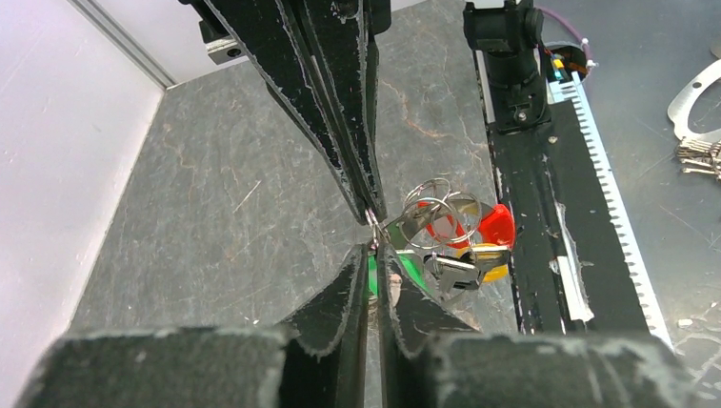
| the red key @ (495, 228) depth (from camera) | 18.7 cm |
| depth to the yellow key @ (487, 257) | 18.7 cm |
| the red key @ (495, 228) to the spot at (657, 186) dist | 36.3 cm |
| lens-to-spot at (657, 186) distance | 43.4 cm |
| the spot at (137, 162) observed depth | 87.0 cm |
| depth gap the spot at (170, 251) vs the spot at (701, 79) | 22.4 cm |
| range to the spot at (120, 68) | 91.7 cm |
